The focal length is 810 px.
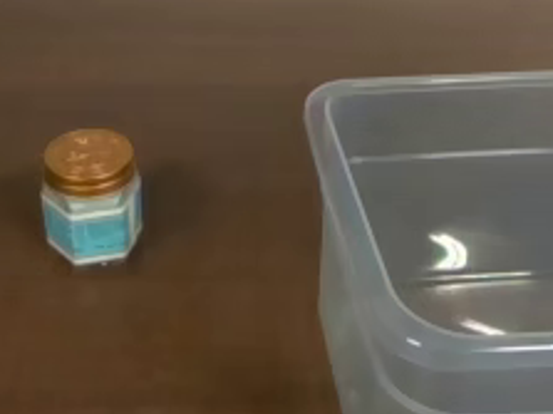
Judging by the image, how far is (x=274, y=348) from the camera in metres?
0.33

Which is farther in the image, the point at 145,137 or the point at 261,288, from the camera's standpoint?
the point at 145,137

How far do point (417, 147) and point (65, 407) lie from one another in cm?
16.7

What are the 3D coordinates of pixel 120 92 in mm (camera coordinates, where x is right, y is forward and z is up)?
(-95, 476, 69)

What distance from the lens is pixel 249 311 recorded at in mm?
343

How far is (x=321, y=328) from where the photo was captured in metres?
0.34

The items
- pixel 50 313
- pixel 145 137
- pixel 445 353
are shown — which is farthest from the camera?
pixel 145 137

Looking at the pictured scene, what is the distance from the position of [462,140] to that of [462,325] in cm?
7.7

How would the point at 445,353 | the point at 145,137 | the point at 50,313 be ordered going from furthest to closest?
1. the point at 145,137
2. the point at 50,313
3. the point at 445,353

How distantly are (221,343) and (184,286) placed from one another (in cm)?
3.6

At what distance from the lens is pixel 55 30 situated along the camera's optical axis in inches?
21.04

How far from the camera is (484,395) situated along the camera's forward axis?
231 millimetres

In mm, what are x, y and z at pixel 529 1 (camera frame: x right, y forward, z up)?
(186, 607, 154)

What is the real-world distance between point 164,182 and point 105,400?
136 millimetres

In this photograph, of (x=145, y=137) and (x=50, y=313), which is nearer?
(x=50, y=313)

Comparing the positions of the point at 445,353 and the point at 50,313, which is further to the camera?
the point at 50,313

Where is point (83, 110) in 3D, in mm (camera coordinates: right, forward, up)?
(-113, 459, 56)

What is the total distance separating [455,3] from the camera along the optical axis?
1.961ft

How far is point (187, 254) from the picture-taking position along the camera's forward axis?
368mm

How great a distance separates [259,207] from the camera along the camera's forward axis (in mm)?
397

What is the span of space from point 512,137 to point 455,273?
0.07m

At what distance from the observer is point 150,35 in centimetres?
53.7

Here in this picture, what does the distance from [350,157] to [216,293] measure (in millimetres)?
83
